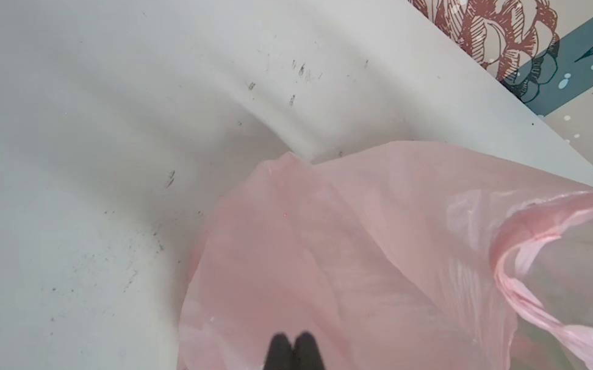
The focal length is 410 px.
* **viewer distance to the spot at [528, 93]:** 0.587 m
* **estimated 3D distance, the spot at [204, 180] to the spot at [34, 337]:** 0.128 m
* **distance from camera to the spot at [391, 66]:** 0.455 m
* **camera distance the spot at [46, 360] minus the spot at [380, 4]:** -0.255 m
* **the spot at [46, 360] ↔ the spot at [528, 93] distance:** 0.623 m
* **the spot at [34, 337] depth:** 0.228 m
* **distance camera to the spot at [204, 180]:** 0.301 m
